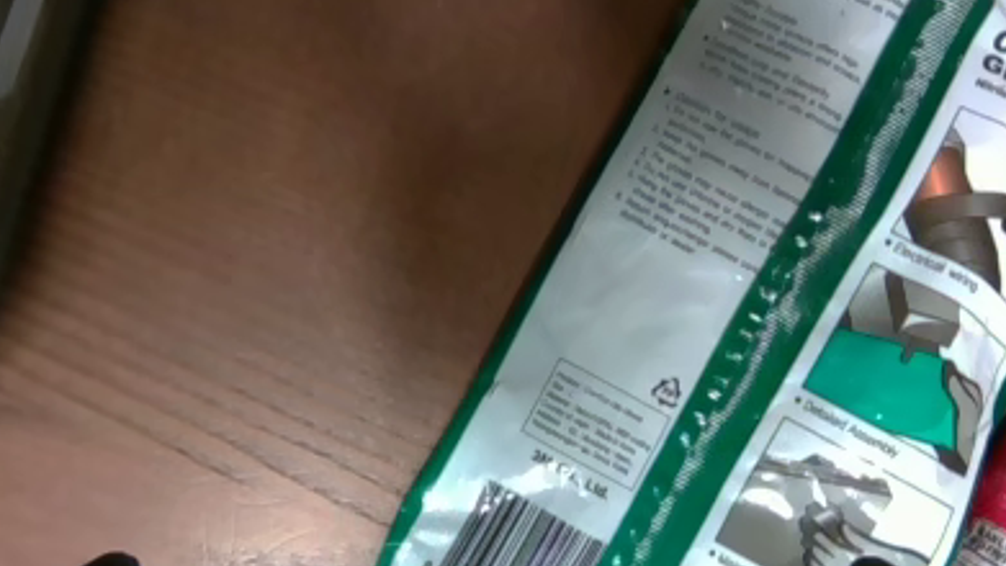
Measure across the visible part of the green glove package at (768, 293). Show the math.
True span ≈ 12.7 cm
Edges: (586, 192), (998, 421)
Apparent span = √((998 - 586)² + (421 - 192)²) = 471 px
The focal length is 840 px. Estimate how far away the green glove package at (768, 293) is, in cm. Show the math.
Distance from the camera = focal length × true span / apparent span = 840 × 12.7 / 471 = 22.6 cm
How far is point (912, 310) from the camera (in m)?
0.22
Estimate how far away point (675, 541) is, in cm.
22.4
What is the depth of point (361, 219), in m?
0.24
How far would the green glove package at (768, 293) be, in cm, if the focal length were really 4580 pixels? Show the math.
Distance from the camera = focal length × true span / apparent span = 4580 × 12.7 / 471 = 123.5 cm
